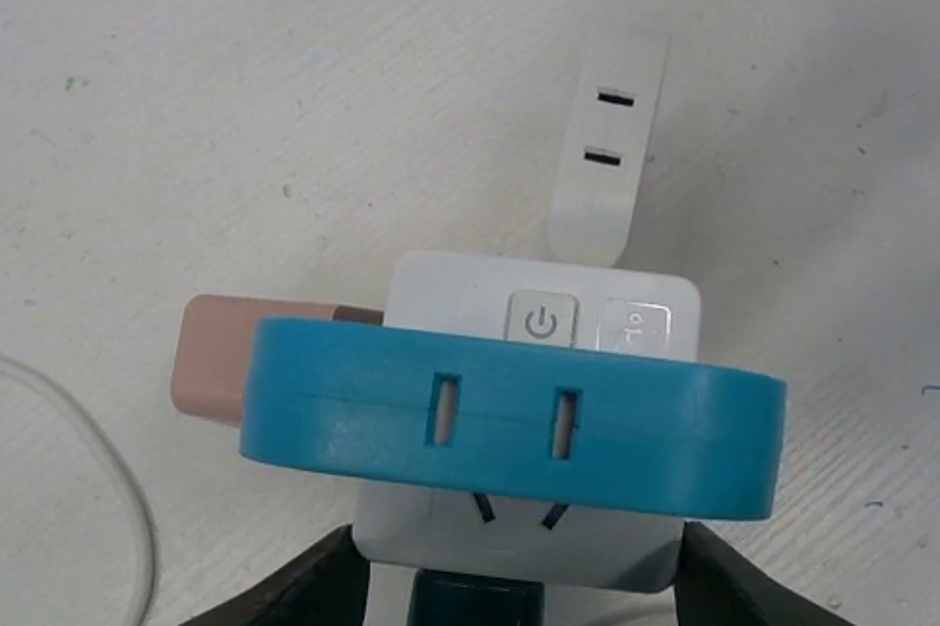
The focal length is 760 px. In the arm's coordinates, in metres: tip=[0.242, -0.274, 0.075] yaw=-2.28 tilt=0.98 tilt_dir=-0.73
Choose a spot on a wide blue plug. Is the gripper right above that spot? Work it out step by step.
Wide blue plug: at (514, 413)
Where the gripper would land: (523, 534)
Error right in the picture ~ -0.002 m
Error up in the picture ~ 0.017 m
Picture right, in the arm's axes = (cos(yaw), sin(yaw)) = (cos(-2.28), sin(-2.28)) = (-0.651, -0.759)
Picture up, in the arm's axes = (-sin(yaw), cos(yaw)) = (0.759, -0.651)
Move = error right * picture right + error up * picture up = -0.002 * (-0.651, -0.759) + 0.017 * (0.759, -0.651) = (0.014, -0.010) m
Target = tip + move = (0.242, -0.274) + (0.014, -0.010) = (0.256, -0.284) m
Distance to move = sqrt(0.014**2 + (-0.010)**2) = 0.017 m
Lined up (within 0.02 m)? 0.017 < 0.02, so yes
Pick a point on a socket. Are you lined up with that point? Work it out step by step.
Socket: at (450, 291)
Where the gripper would land: (523, 534)
Error right in the picture ~ -0.014 m
Error up in the picture ~ 0.045 m
Picture right, in the arm's axes = (cos(yaw), sin(yaw)) = (cos(-2.28), sin(-2.28)) = (-0.651, -0.759)
Picture up, in the arm's axes = (-sin(yaw), cos(yaw)) = (0.759, -0.651)
Move = error right * picture right + error up * picture up = -0.014 * (-0.651, -0.759) + 0.045 * (0.759, -0.651) = (0.043, -0.019) m
Target = tip + move = (0.242, -0.274) + (0.043, -0.019) = (0.285, -0.293) m
Distance to move = sqrt(0.043**2 + (-0.019)**2) = 0.047 m
Lined up (within 0.02 m)? 0.047 >= 0.02, so no
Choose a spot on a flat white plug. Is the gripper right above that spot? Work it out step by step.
Flat white plug: at (611, 144)
Where the gripper would land: (523, 534)
Error right in the picture ~ 0.016 m
Error up in the picture ~ 0.076 m
Picture right, in the arm's axes = (cos(yaw), sin(yaw)) = (cos(-2.28), sin(-2.28)) = (-0.651, -0.759)
Picture up, in the arm's axes = (-sin(yaw), cos(yaw)) = (0.759, -0.651)
Move = error right * picture right + error up * picture up = 0.016 * (-0.651, -0.759) + 0.076 * (0.759, -0.651) = (0.047, -0.062) m
Target = tip + move = (0.242, -0.274) + (0.047, -0.062) = (0.289, -0.336) m
Distance to move = sqrt(0.047**2 + (-0.062)**2) = 0.078 m
Lined up (within 0.02 m)? 0.078 >= 0.02, so no
